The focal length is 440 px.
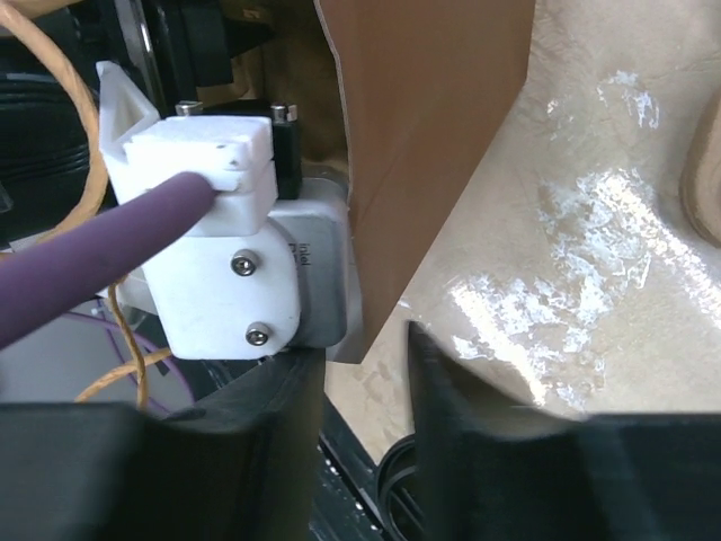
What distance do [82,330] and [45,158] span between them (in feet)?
1.77

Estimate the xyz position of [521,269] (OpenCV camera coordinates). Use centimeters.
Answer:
(11.5, -0.6, 33.7)

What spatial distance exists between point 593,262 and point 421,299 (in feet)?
0.44

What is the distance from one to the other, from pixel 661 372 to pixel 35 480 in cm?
36.0

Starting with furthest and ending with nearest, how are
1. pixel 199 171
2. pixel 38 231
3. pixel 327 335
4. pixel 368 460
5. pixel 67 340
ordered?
1. pixel 67 340
2. pixel 368 460
3. pixel 38 231
4. pixel 327 335
5. pixel 199 171

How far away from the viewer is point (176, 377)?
1.647 feet

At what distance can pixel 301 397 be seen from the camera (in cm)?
9.6

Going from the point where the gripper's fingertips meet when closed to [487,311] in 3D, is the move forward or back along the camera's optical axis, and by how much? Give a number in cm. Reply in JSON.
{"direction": "forward", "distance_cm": 20.2}

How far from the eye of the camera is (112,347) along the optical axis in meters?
0.55

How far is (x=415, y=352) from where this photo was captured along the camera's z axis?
0.388 ft

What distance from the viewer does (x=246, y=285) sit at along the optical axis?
93 millimetres

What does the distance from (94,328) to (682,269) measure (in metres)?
0.62

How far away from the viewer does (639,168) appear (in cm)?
29.6

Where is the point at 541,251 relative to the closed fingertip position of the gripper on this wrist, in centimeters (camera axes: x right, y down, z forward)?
(12.9, -3.7, 18.0)

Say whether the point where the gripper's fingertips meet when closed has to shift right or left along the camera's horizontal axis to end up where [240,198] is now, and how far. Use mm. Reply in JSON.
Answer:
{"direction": "left", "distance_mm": 20}

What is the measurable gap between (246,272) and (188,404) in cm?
47.1

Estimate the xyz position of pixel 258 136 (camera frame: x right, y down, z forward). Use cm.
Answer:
(-1.9, -2.4, 7.5)

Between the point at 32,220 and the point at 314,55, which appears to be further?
the point at 314,55

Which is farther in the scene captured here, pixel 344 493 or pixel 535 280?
pixel 344 493

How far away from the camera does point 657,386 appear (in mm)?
307

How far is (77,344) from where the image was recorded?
1.888 ft

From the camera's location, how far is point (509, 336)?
347 millimetres

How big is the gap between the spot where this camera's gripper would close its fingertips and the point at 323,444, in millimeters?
326

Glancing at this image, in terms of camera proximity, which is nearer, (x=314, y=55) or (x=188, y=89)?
(x=188, y=89)

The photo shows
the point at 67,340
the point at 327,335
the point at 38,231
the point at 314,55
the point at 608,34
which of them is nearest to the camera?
the point at 327,335

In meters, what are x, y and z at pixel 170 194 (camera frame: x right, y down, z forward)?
(-0.028, -0.012, 0.063)

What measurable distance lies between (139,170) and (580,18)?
0.33 meters
